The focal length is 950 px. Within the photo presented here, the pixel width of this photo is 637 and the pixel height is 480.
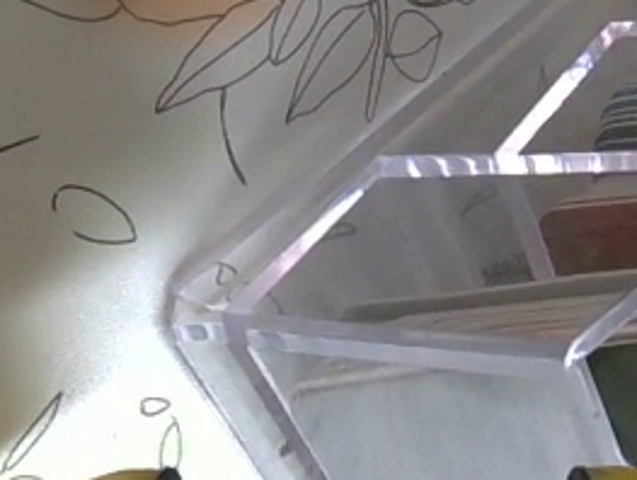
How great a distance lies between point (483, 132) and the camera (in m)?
0.121

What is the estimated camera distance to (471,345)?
0.290ft

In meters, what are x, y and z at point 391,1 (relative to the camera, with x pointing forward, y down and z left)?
(0.119, -0.031, -0.009)

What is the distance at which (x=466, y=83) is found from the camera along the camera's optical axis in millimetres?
129

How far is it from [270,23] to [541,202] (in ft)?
0.124

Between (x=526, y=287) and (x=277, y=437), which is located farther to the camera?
(x=277, y=437)

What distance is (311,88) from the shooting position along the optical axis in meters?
0.116

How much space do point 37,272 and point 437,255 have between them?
0.143ft

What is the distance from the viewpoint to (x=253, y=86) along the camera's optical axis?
0.111 meters

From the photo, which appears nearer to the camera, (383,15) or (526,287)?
(526,287)

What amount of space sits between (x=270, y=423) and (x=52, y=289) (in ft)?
0.118

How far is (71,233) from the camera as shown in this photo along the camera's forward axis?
0.102 m

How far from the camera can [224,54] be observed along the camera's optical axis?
107 millimetres

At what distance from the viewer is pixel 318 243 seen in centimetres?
11.6

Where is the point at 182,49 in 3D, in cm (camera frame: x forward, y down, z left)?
(10.4, -2.1, 1.5)

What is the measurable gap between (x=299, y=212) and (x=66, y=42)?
0.036m

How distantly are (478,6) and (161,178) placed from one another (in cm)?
5.2

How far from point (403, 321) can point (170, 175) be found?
31mm

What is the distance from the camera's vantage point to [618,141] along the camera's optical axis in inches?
4.24

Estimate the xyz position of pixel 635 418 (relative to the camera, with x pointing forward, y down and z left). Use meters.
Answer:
(0.105, 0.020, -0.035)
